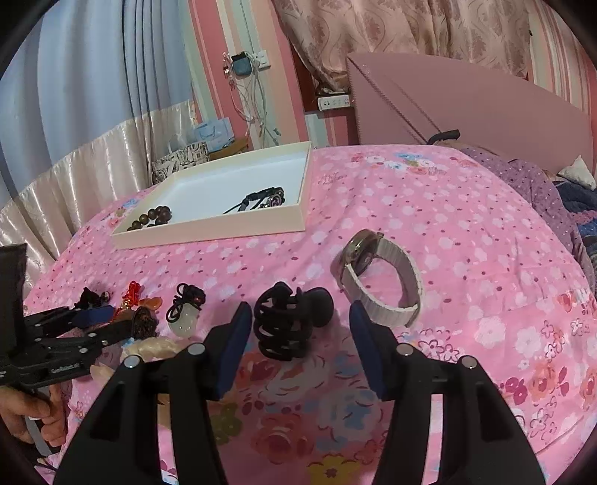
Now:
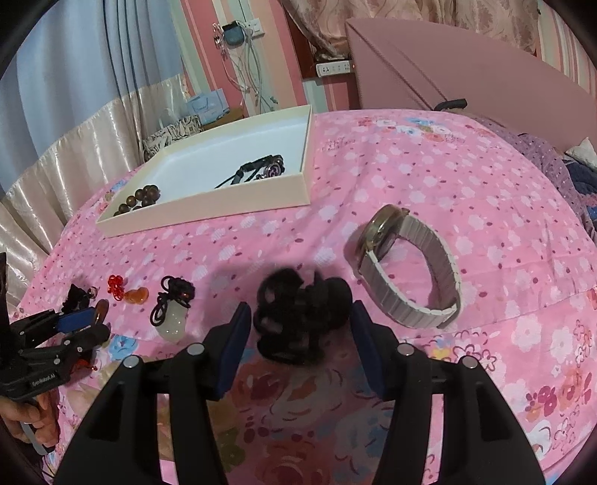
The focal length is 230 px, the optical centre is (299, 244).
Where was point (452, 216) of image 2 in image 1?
[424, 239]
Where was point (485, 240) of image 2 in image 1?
[452, 257]
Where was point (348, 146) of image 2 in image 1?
[340, 180]
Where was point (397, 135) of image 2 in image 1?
[384, 170]
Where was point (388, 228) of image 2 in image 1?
[364, 247]
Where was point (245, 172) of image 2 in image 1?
[250, 201]
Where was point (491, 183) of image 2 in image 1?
[465, 209]
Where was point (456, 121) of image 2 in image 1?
[442, 153]
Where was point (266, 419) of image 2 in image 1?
[262, 395]
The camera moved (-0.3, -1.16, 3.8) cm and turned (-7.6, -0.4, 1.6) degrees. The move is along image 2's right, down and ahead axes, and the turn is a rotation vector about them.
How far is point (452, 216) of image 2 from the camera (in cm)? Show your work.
Match in image 1: (424, 239)
Lens distortion: too large to triangulate
Estimated depth: about 15.1 cm
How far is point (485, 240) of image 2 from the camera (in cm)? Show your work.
Match in image 1: (452, 257)
Lens distortion: too large to triangulate
Estimated depth: about 12.9 cm
